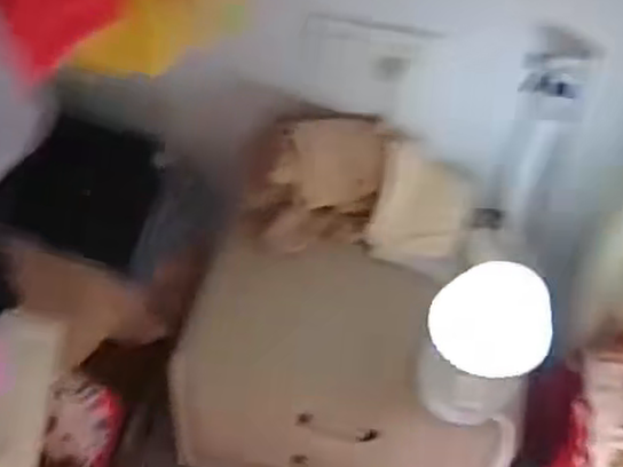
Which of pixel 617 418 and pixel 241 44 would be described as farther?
pixel 241 44

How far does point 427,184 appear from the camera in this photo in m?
1.211

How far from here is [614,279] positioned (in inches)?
43.16

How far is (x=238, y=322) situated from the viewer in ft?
4.125

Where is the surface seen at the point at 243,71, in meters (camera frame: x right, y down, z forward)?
(-0.106, -0.252, 1.298)

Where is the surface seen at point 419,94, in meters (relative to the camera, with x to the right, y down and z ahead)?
(0.197, -0.253, 1.512)

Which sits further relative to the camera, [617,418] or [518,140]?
[518,140]

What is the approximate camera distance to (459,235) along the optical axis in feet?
4.161

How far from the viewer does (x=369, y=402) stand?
1.275 metres

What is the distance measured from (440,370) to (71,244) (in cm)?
52.7

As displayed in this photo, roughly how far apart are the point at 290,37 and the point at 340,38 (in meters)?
0.080

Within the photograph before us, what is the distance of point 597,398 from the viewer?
1130mm

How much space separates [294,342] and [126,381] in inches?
10.10

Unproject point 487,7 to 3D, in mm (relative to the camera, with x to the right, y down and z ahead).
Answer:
(294, -378, 1390)

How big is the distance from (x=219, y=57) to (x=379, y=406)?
22.96 inches

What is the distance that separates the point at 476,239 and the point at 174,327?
47.9cm

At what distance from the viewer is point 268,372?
4.187ft

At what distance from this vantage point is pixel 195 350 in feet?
4.140

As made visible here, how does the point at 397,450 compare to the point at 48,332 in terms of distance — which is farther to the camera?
the point at 397,450

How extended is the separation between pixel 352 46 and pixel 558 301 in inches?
20.34

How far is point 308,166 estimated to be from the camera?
1.202m
